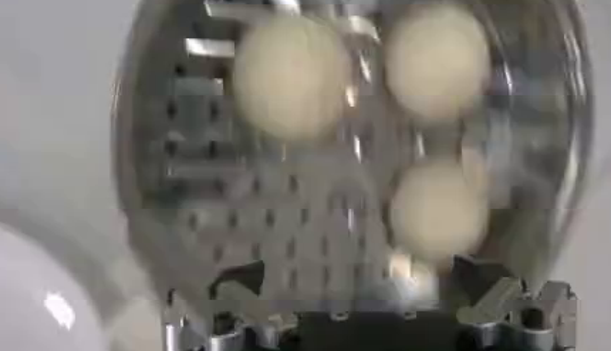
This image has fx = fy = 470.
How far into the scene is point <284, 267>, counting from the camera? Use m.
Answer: It's roughly 0.327m from the lens.
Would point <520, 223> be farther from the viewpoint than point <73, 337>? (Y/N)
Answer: N.
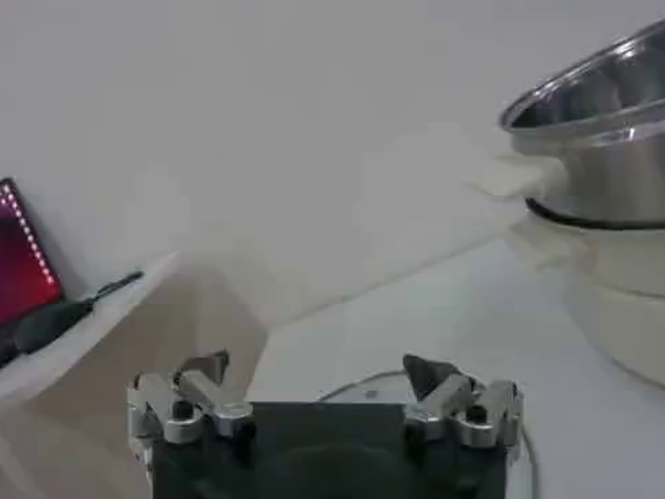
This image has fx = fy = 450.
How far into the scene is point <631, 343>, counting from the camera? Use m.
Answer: It's roughly 0.356m from the lens.
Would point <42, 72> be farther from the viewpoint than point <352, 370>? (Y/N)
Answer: Y.
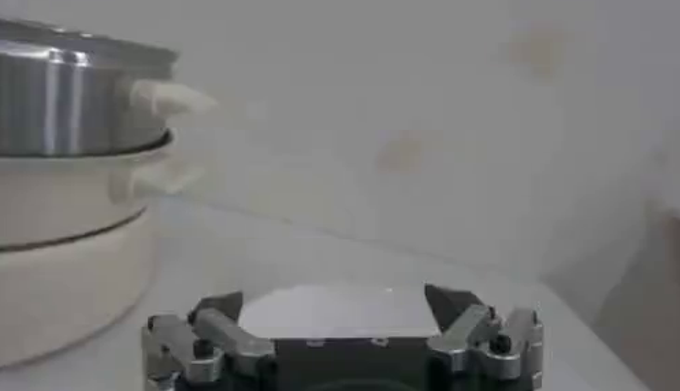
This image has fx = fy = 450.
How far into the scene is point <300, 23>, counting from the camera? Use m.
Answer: It's roughly 0.611m from the lens.
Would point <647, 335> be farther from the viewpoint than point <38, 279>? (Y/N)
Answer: Y.
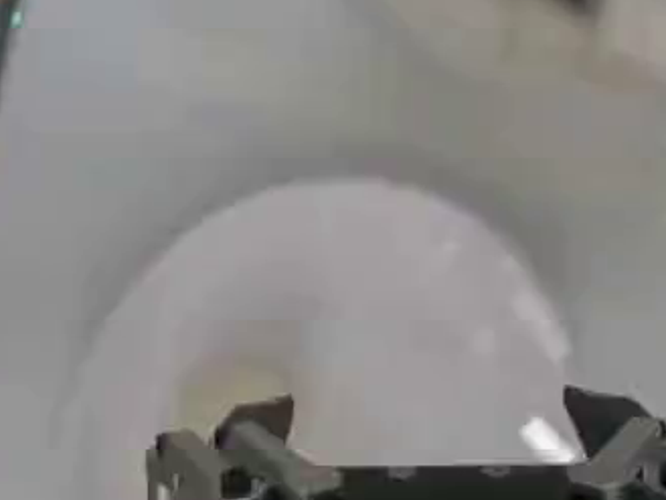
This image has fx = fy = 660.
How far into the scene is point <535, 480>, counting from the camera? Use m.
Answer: It's roughly 0.128m from the lens.
